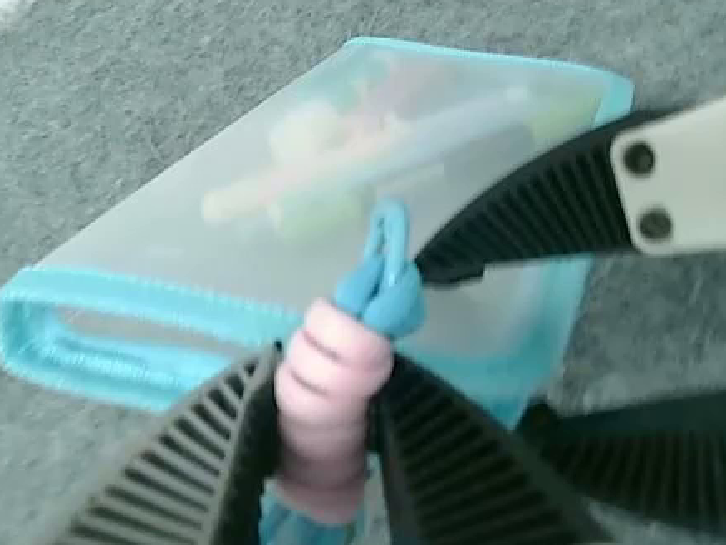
Which one is farther, camera-wise: the surface at (487, 441) or the surface at (44, 421)?
Answer:
the surface at (44, 421)
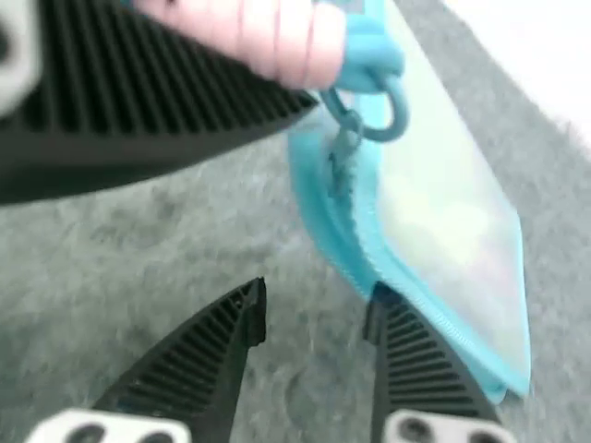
Which one is farther, camera-wise: the surface at (475, 125) or the surface at (548, 410)?
Answer:
the surface at (475, 125)
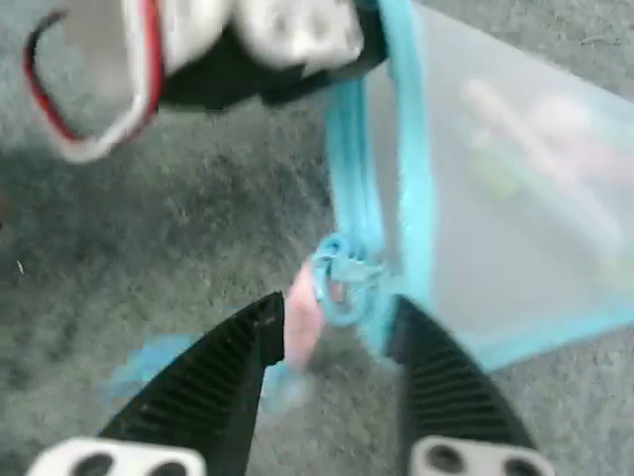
Which one is farther, camera-wise: the surface at (502, 447) or the surface at (82, 392)?
Answer:
the surface at (82, 392)
